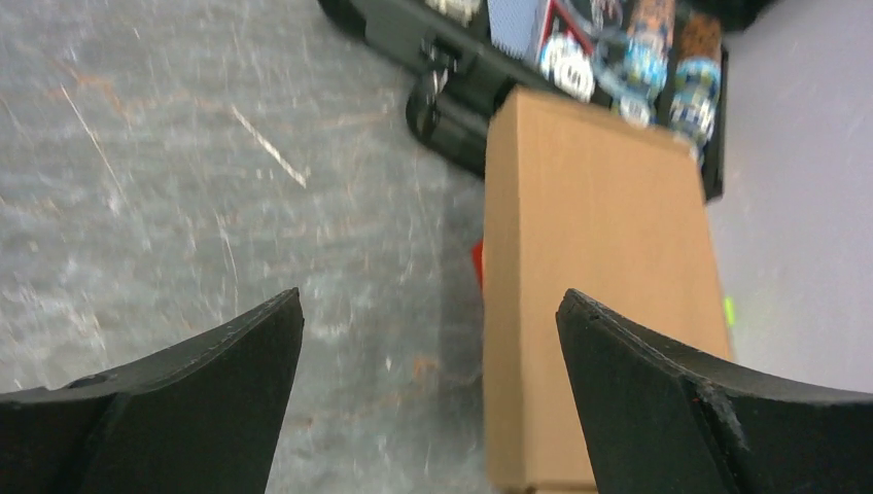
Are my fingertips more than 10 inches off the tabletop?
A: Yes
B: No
B: No
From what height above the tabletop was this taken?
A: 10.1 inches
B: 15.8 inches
A: 10.1 inches
